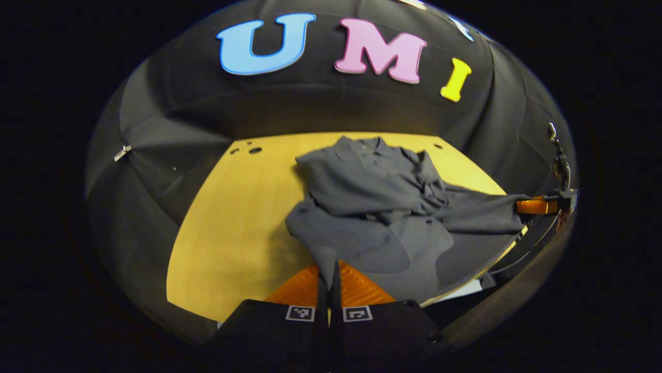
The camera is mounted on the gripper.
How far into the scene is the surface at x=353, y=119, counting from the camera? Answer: roughly 64.8 centimeters
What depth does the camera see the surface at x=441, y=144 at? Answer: roughly 67.8 centimeters
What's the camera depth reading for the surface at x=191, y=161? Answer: roughly 53.6 centimeters
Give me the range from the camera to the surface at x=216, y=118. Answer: roughly 49.2 centimeters
